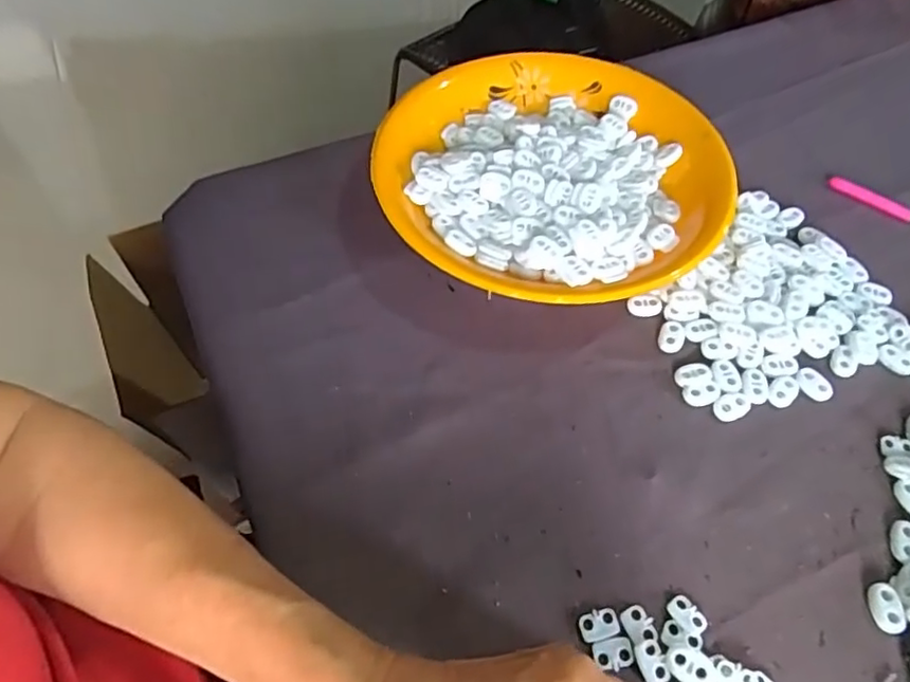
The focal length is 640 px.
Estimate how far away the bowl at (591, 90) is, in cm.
45.1
